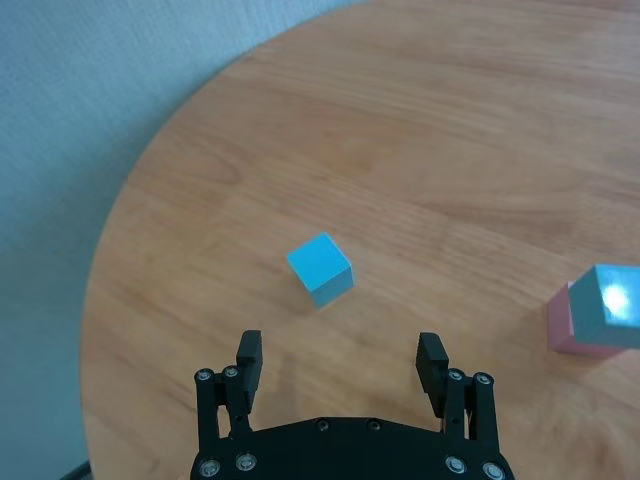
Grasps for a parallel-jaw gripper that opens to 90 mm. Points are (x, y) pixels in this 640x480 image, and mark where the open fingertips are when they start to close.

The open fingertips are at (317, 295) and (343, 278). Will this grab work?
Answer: No

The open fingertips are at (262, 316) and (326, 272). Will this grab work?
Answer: No

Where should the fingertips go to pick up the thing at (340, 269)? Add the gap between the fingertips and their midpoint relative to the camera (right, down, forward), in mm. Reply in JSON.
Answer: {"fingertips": [[288, 298], [355, 255]], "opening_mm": 53, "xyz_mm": [5, 22, 262]}

